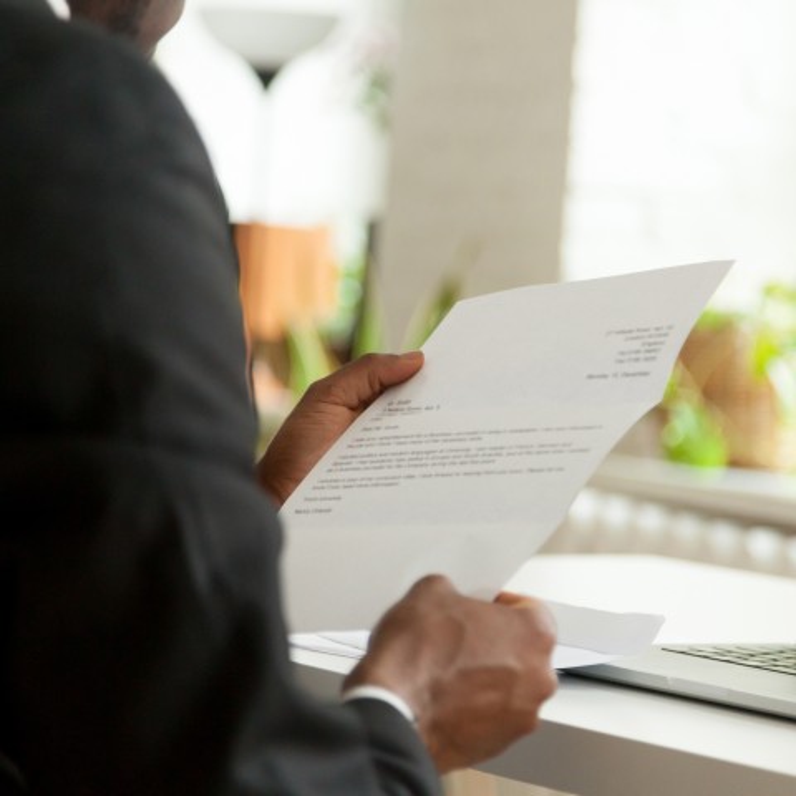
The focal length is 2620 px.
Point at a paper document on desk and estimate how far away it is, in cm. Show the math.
Pixel: (483, 441)
Opposite edges: (287, 607), (728, 262)
Apparent span = √((728 − 287)² + (607 − 262)²) = 560 px
Physical span ≈ 29.0 cm
Distance = focal length × physical span / apparent span = 2620 × 29.0 / 560 = 135.7 cm
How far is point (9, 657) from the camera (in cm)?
110.7
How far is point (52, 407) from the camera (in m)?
1.08
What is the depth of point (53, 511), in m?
1.08
